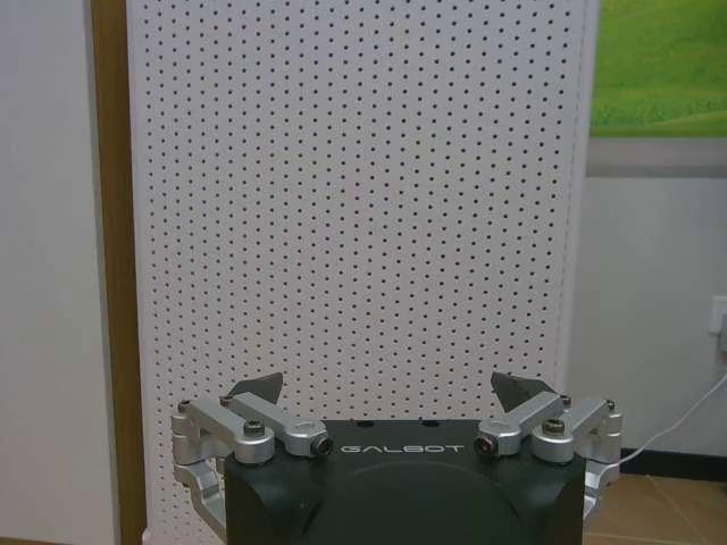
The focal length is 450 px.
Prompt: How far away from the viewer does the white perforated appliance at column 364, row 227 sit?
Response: About 0.523m

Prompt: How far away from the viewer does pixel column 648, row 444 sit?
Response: About 1.040m

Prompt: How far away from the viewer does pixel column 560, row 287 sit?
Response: About 0.511m

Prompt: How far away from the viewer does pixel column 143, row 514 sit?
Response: About 0.691m

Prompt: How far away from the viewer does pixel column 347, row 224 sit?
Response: About 0.524m

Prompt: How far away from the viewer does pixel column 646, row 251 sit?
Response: About 0.987m

